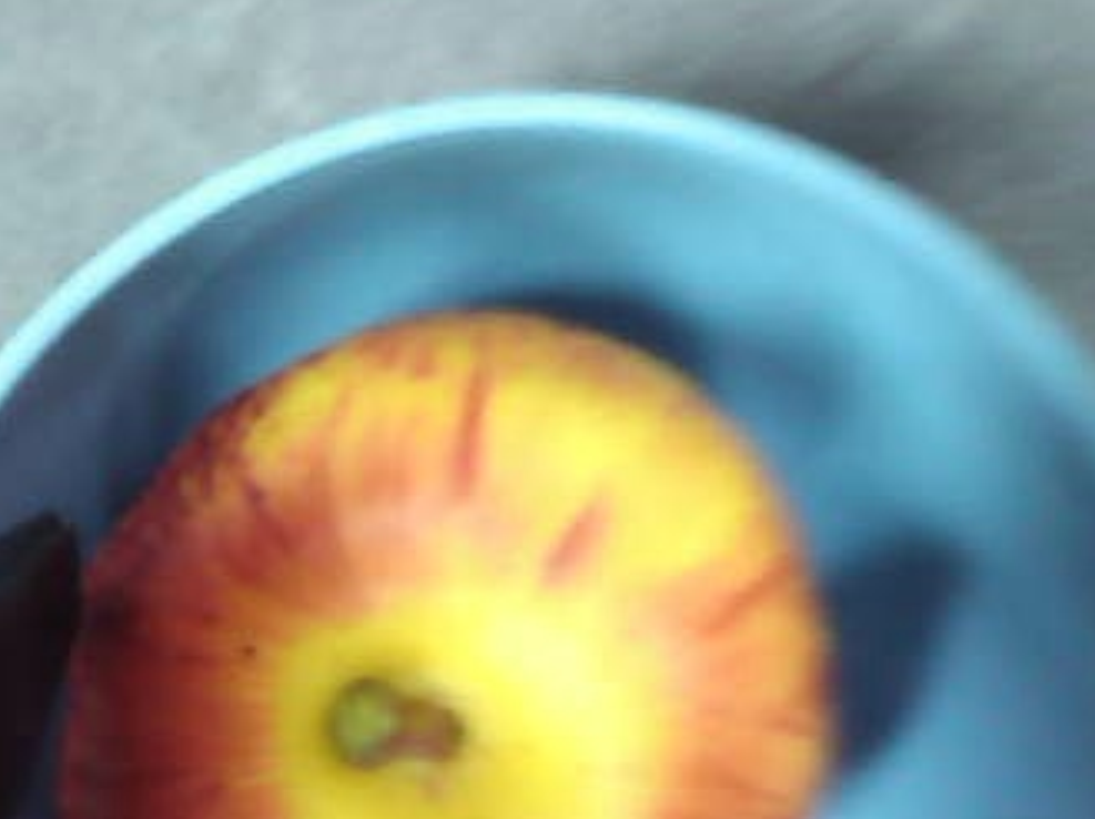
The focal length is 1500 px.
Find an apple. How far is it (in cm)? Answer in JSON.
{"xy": [447, 717], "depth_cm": 12.4}
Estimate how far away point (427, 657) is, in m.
0.122
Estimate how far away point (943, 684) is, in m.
0.167
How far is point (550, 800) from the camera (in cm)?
12.1
